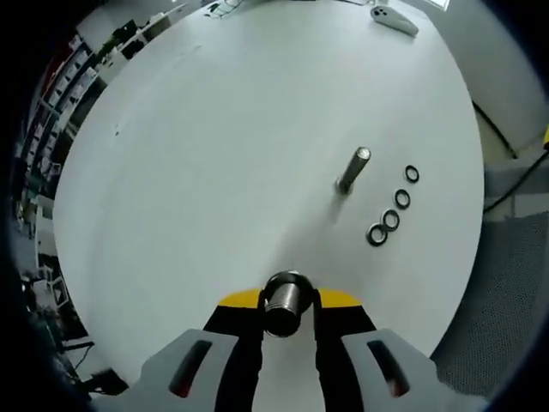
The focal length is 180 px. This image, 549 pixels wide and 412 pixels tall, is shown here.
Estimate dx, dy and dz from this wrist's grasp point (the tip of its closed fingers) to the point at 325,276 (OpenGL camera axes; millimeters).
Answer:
(34, -4, -14)

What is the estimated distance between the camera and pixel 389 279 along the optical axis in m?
0.13

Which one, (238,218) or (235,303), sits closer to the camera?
(235,303)

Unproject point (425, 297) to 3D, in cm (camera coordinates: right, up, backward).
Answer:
(13.6, -8.5, -12.2)

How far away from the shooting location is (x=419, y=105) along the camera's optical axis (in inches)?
6.37

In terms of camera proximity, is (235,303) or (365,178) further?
(365,178)

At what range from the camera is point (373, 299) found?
0.13 metres

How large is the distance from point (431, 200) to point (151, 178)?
31.3cm

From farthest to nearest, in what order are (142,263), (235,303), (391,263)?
(142,263), (391,263), (235,303)

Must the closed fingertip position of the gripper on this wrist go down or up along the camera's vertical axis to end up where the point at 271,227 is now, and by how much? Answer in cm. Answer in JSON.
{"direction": "up", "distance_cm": 3.5}

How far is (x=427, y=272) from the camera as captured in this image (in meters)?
0.13

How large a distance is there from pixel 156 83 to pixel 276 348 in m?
0.46

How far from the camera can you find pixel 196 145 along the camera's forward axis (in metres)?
0.17

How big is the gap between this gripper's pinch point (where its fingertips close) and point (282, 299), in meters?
0.03

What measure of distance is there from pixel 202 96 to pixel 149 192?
143 mm

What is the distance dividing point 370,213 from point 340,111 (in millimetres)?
110

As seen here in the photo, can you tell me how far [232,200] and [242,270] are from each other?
0.06 metres

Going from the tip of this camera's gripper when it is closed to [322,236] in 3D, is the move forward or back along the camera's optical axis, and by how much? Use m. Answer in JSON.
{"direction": "forward", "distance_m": 0.020}

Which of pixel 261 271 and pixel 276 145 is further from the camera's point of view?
pixel 276 145

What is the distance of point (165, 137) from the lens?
7.26 inches

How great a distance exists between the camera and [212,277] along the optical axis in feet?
0.48

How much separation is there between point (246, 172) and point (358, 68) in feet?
0.69

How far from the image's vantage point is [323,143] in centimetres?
16.0

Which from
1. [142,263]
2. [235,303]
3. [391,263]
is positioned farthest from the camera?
[142,263]

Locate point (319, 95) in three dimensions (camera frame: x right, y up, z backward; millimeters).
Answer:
(37, 127, -173)

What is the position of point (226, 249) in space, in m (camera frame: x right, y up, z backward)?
(-0.052, -0.034, -0.150)

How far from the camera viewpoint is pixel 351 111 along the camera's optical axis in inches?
6.51
